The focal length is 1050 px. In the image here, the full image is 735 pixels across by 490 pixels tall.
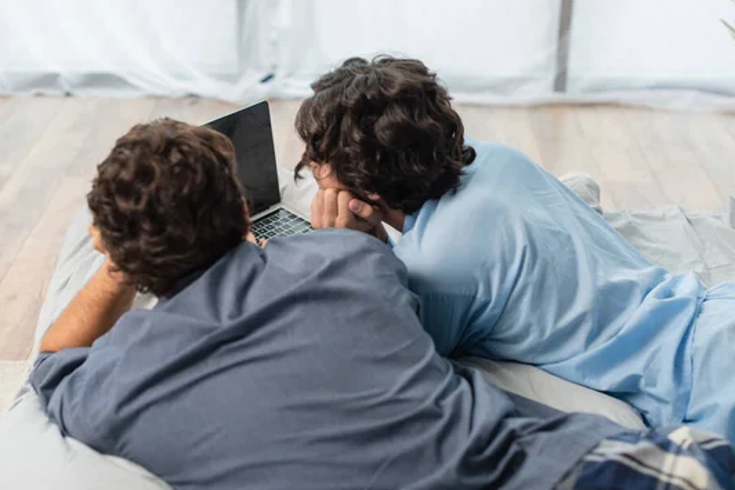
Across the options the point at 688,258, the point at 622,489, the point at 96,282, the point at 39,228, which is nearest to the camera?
the point at 622,489

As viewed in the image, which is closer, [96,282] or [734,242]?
[96,282]

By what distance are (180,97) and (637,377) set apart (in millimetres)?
2545

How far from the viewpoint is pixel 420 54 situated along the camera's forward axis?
12.7ft

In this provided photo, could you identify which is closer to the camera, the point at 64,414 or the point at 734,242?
the point at 64,414

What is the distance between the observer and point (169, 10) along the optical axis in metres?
3.81

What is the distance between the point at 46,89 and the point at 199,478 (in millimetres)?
2885

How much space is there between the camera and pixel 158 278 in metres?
1.41

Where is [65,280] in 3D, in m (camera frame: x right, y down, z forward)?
(-0.59, 0.07, 2.04)

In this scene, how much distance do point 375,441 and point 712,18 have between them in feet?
9.80

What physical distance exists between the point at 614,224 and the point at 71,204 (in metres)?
1.59

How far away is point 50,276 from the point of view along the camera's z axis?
8.98 feet

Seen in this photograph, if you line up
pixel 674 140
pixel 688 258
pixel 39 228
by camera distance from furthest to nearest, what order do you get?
1. pixel 674 140
2. pixel 39 228
3. pixel 688 258

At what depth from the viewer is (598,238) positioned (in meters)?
1.86

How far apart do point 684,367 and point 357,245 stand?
620 millimetres

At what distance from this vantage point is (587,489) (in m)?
1.26

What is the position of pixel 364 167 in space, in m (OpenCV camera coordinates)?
(-0.01, -0.13, 1.71)

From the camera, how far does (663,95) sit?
3859mm

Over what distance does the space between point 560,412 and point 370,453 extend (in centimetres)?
44

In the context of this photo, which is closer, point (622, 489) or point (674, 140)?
point (622, 489)

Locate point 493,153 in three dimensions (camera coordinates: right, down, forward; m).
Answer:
(0.22, -0.16, 1.81)

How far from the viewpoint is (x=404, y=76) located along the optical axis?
171cm

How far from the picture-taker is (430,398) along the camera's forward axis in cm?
132
